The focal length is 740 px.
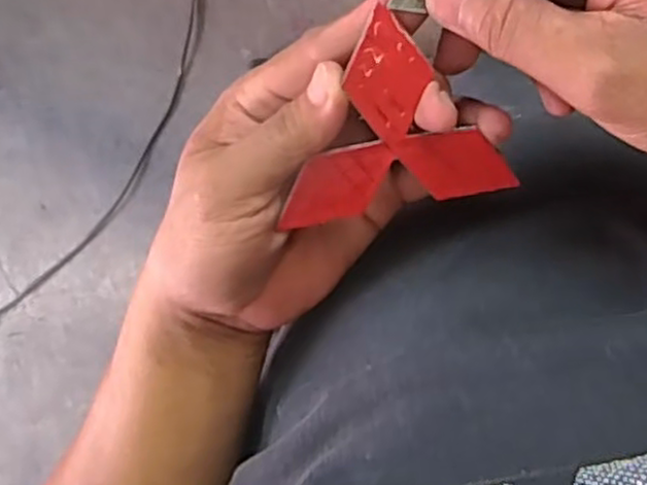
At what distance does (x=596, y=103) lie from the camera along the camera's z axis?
0.209 m

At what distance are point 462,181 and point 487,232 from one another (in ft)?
0.098

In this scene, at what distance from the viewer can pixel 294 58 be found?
265mm

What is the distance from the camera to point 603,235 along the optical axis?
11.11 inches

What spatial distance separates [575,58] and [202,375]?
20.8cm

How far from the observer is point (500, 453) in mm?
258

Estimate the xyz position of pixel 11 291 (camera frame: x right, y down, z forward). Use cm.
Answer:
(-63.6, 9.0, 163.0)

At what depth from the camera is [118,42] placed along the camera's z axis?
4.665 ft

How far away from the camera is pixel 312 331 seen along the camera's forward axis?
0.342 metres

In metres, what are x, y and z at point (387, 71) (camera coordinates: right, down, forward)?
(0.023, -0.060, 0.250)

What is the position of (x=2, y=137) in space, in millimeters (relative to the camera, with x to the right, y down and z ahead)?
(-630, -218, 1519)

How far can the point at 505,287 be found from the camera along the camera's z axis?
0.931 ft

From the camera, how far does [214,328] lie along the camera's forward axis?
0.323 meters

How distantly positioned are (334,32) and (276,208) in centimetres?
6.8

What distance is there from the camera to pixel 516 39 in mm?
217
